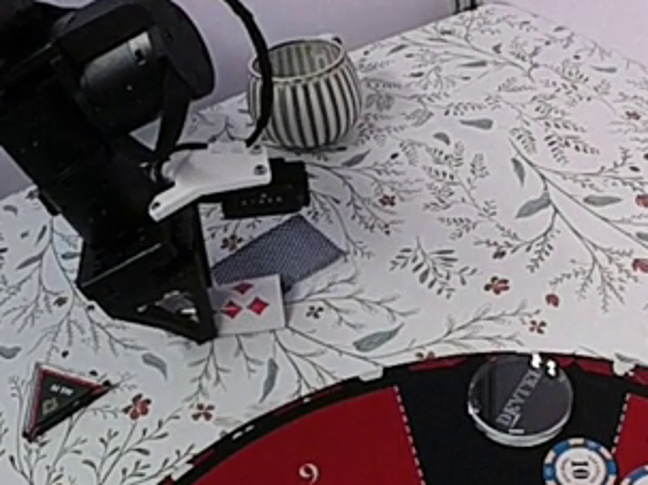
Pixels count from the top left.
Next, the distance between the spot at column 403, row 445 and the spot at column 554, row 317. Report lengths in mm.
about 135 mm
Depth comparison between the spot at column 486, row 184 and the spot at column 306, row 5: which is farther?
the spot at column 306, row 5
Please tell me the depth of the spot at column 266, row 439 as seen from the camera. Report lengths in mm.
about 409 mm
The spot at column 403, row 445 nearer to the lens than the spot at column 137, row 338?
yes
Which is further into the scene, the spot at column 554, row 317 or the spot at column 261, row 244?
the spot at column 261, row 244
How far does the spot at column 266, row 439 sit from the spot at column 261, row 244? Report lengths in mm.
about 183 mm
